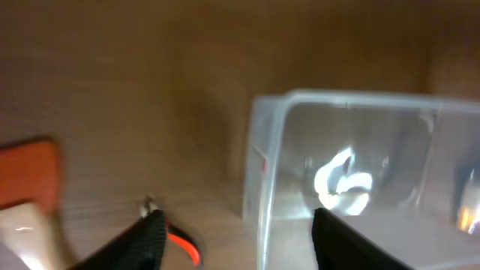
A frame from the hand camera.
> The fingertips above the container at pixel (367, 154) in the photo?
No.
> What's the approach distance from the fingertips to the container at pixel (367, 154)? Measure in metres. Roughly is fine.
0.22 m.
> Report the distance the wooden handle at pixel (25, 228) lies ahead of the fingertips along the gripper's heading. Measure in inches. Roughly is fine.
4 in.
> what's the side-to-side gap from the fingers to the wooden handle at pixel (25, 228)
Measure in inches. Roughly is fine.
Left 8 in.
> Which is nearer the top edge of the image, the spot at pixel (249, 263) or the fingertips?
The fingertips.
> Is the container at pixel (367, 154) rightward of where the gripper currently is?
Yes.
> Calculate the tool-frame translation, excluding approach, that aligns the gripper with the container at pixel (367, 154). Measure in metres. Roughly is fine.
Right 0.18 m / down 0.10 m.
